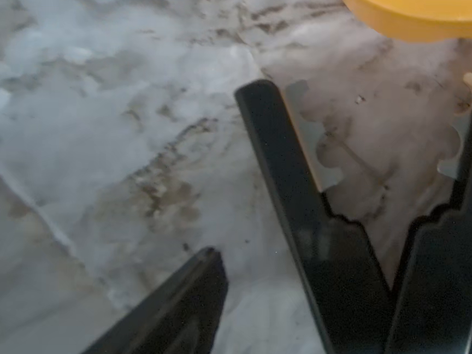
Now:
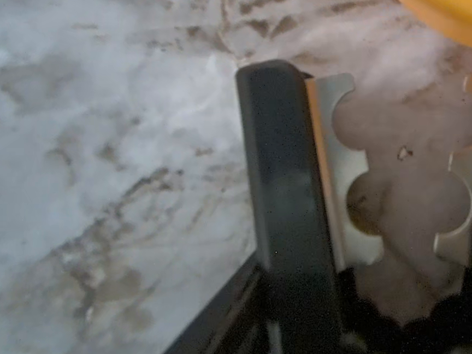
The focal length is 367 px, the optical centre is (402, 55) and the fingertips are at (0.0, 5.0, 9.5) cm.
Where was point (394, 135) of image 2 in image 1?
[353, 88]
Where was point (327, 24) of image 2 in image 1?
[308, 24]
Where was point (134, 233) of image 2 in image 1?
[186, 160]
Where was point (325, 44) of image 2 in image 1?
[307, 37]
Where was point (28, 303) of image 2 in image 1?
[113, 211]
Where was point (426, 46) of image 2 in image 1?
[370, 36]
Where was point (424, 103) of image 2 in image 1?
[370, 69]
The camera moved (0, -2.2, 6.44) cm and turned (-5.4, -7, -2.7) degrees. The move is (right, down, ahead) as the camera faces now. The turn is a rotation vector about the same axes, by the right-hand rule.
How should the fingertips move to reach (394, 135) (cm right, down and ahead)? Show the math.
In image 1: (353, 88)
Lens distortion: small
Corrected for the turn = (353, 88) rotated by (5.4, 7, 2.7) degrees = (398, 52)
Parallax in y = 52 − 135 = -83 px
Pixels from centre = 52 − 55 = -3 px
Depth = (focal length × move down − pixels from centre × move ahead) / parallax = (367 × (-2.2) − (-3) × 6.44) / (-83) = (-807.4 − (-19.32)) / (-83) = -788.08 / (-83) = 9.5 cm
Right of the camera ≈ -0.2 cm
Down from the camera ≈ 1.9 cm
From the fingertips = (right, down, depth) − fingertips = (-0.2, 1.9, 9.5) − (0.0, 5.0, 9.5) = (-0.2, -3.1, 0.0) cm
Is that point where the fingertips would close? no
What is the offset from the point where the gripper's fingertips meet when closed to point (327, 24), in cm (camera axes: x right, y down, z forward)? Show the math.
In image 1: (308, 24)
Lens distortion: small
Corrected for the turn = (308, 24) rotated by (5.4, 7, 2.7) degrees = (356, -13)
Parallax in y = -13 − 24 = -37 px
Pixels from centre = -13 − 55 = -68 px
Depth = (focal length × move down − pixels from centre × move ahead) / parallax = (367 × (-2.2) − (-68) × 6.44) / (-37) = (-807.4 − (-437.92)) / (-37) = -369.48 / (-37) = 10.0 cm
Right of the camera = (x − centre x) × depth / focal length = (327 − 402) × 10.0 / 367 = -2.0 cm
Down from the camera = (y − centre y) × depth / focal length = (24 − 55) × 10.0 / 367 = -0.8 cm
From the fingertips = (right, down, depth) − fingertips = (-2.0, -0.8, 10.0) − (0.0, 5.0, 9.5) = (-2.0, -5.8, 0.5) cm
Is that point where the fingertips would close? no
